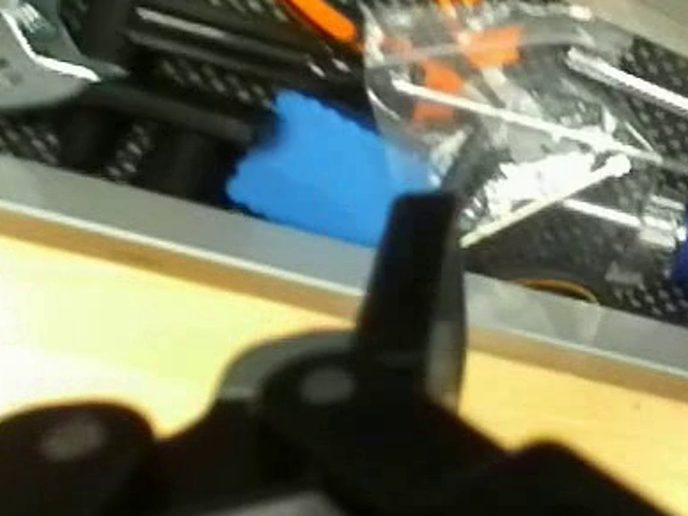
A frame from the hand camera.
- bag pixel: x=516, y=140
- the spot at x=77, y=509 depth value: 10.0 centimetres
